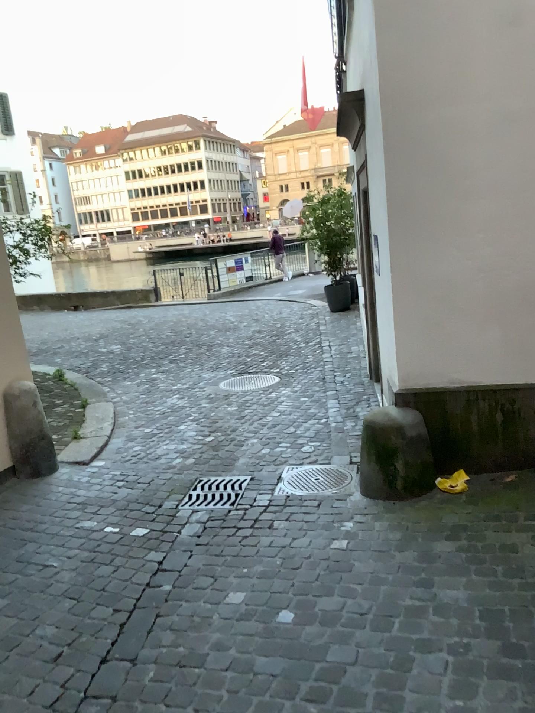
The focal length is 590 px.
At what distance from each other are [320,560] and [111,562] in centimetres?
108

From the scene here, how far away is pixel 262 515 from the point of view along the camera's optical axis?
3.50m

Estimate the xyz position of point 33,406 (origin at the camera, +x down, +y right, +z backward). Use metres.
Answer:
(0.43, -1.71, -4.36)

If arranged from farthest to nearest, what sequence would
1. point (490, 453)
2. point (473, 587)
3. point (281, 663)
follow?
point (490, 453)
point (473, 587)
point (281, 663)

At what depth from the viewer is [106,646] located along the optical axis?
94.1 inches

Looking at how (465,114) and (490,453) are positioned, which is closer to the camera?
(465,114)

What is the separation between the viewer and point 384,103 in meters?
3.28

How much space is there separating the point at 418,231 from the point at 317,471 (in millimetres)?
1789

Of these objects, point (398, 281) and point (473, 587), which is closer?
point (473, 587)

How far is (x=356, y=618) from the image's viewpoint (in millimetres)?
2334

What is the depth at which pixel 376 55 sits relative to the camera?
325cm

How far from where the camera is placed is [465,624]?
220 cm

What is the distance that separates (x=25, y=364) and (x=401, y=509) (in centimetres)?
289

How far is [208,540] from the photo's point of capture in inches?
128

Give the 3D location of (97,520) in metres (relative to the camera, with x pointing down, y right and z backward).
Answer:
(1.03, -1.01, -3.55)

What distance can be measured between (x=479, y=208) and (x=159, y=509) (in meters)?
2.61

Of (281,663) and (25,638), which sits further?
(25,638)

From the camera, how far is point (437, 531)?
294 cm

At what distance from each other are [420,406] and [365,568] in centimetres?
122

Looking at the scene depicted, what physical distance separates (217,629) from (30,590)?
3.32 ft

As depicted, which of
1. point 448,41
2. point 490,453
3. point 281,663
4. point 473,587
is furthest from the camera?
point 490,453

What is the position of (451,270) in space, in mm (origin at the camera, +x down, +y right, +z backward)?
(-450, 1062, -3402)

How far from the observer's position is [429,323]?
350cm
